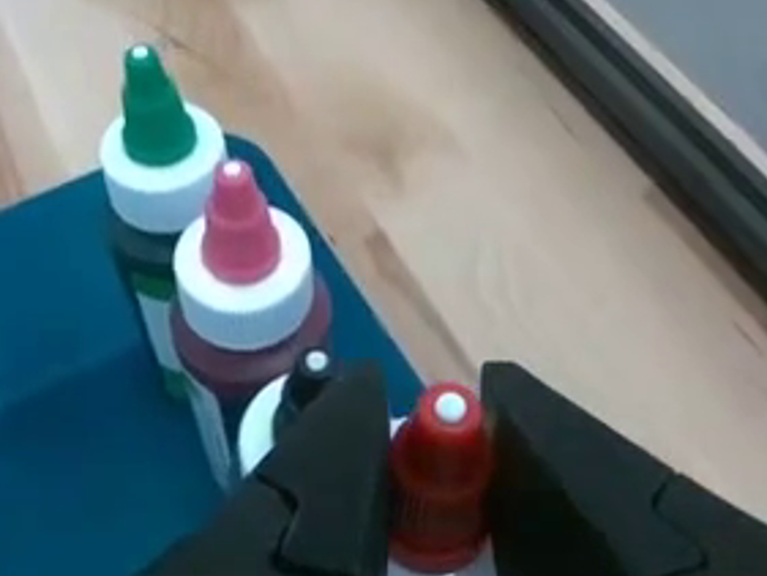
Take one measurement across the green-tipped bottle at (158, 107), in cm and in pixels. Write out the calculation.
Physical span ≈ 2.3 cm
Endpoints: (158, 55), (158, 165)
Apparent span = 165 - 55 = 110 px
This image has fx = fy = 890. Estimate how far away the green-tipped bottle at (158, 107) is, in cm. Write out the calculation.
Distance = focal length · physical span / apparent span = 890 · 2.3 / 110 = 18.6 cm
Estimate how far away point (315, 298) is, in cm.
18.3
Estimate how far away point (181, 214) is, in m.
0.189
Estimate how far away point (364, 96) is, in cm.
33.6
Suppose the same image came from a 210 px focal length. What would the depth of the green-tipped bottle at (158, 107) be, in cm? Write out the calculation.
Distance = focal length · physical span / apparent span = 210 · 2.3 / 110 = 4.4 cm
